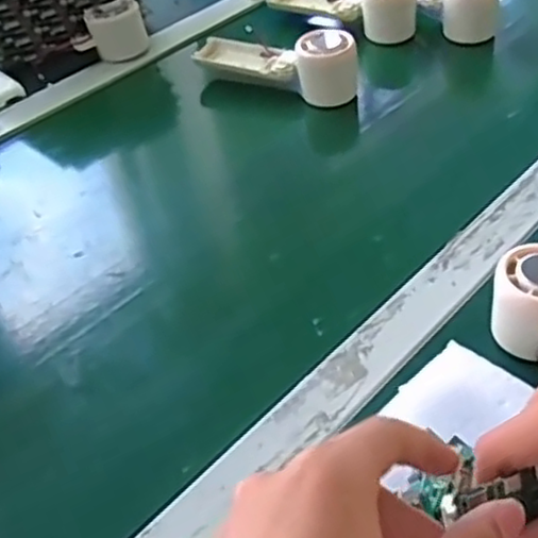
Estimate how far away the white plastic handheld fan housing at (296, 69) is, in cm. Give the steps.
Edges: (195, 61), (359, 61)
Actual size ≈ 15.9 cm
Size in pixels = 359 - 195 = 164 px
Focal length ≈ 730 px
Distance from the camera = focal length · actual size / size in pixels = 730 · 15.9 / 164 = 70.8 cm
